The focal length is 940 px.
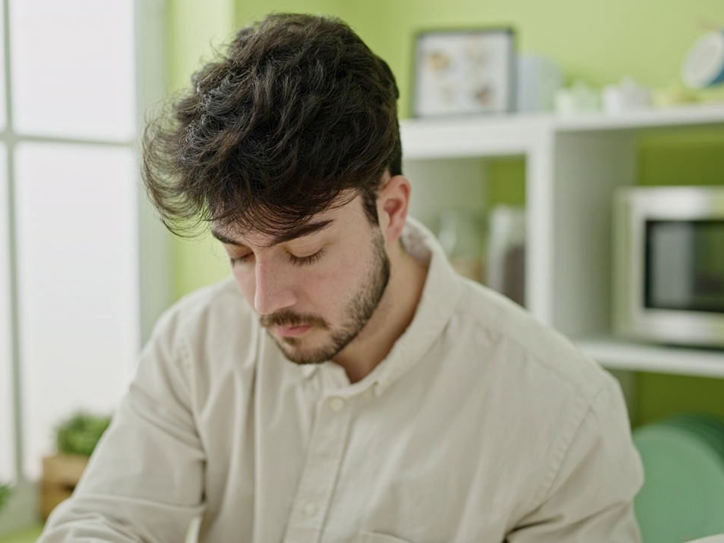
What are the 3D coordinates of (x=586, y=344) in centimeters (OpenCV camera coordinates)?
(48, 15, 201)

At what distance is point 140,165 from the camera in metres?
1.19

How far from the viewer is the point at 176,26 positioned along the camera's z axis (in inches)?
96.2

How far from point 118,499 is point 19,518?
3.42 feet

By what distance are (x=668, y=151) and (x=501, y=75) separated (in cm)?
43

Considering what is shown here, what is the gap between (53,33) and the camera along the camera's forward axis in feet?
7.14

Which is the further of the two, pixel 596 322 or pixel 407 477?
pixel 596 322

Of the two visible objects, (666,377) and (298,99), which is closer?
(298,99)

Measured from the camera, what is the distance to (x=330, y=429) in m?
1.28

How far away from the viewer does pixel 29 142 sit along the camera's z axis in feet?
6.98

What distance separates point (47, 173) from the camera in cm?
218

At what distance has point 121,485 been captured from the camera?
127 cm

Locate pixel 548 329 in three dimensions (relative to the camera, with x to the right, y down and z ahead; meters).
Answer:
(0.27, 0.08, 1.35)

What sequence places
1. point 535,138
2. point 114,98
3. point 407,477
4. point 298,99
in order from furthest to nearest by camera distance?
point 114,98 > point 535,138 > point 407,477 > point 298,99

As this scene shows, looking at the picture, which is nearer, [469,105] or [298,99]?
[298,99]

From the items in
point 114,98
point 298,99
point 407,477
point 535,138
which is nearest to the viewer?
point 298,99

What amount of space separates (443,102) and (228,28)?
1.85 ft

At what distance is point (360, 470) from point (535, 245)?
0.90 metres

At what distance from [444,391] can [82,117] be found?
1403mm

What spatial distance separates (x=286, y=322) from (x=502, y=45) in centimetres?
129

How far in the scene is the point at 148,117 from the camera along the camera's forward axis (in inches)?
49.7

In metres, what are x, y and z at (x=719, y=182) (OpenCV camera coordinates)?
(0.82, -0.20, 2.18)

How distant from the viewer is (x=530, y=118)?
1996 millimetres
